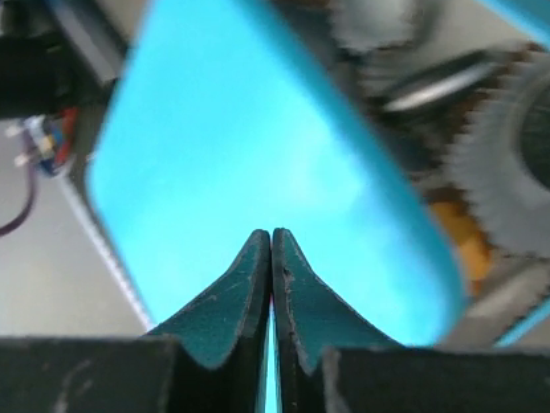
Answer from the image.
Camera distance of point 237,297? 9.5 cm
Which of point 459,193 or point 280,336 is the shorter distance from the camera? Point 280,336
Looking at this photo, what's the depth of point 170,147? 24.6 cm
